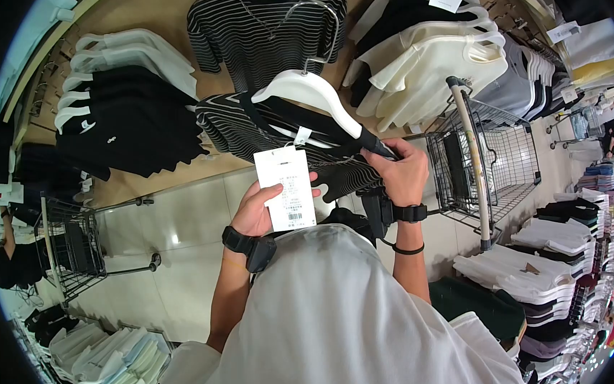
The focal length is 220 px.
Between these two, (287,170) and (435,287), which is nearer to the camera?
(287,170)

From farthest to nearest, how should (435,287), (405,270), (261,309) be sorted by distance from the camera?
(435,287), (405,270), (261,309)

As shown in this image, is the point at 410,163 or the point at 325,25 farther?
the point at 325,25

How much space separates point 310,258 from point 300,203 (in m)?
0.092

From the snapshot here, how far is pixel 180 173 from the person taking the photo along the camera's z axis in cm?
119.2

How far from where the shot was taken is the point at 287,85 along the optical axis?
0.260 meters

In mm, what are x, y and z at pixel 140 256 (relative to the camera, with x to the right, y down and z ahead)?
(-1199, 467, 1199)

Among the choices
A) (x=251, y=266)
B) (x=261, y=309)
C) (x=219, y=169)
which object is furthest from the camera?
(x=219, y=169)

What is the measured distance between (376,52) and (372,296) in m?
0.706

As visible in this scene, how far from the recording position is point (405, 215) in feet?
0.961

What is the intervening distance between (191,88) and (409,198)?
786mm

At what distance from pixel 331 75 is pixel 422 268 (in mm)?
1119

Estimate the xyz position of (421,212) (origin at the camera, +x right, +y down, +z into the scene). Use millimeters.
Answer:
(166, 30, 291)

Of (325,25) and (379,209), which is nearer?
(379,209)

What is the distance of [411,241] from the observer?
0.303 m

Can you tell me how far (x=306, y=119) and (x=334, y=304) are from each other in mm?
264

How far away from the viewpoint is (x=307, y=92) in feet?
0.847

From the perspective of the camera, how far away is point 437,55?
449mm

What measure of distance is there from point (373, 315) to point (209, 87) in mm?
1078

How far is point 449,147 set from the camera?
0.798m

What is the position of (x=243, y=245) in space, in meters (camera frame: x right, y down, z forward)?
(-0.107, 0.090, 0.354)

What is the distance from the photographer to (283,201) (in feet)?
1.197

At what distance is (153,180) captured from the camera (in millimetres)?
1189
